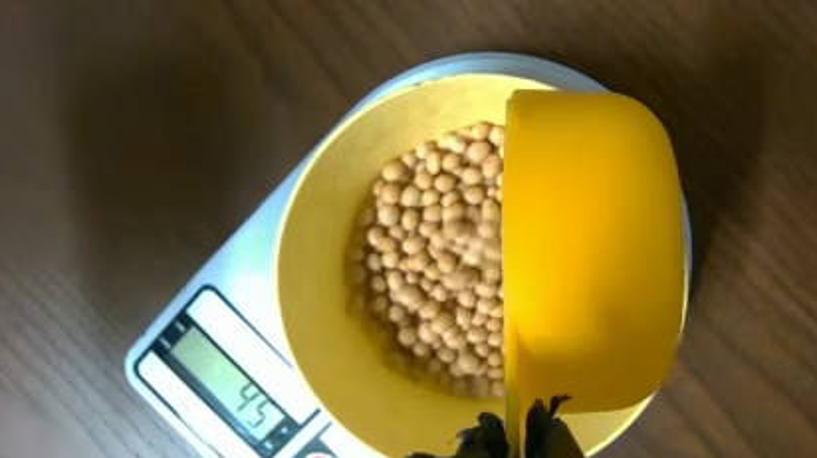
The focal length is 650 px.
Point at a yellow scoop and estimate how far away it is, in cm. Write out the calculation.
Pixel: (593, 236)
Edges: (595, 94), (595, 413)
Size in the image = 413 − 94 = 319 px
True size ≈ 5.8 cm
Depth = focal length × true size ÷ size in the image = 650 × 5.8 ÷ 319 = 11.8 cm
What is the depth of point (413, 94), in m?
0.181
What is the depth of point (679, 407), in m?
0.270
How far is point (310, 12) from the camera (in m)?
0.261
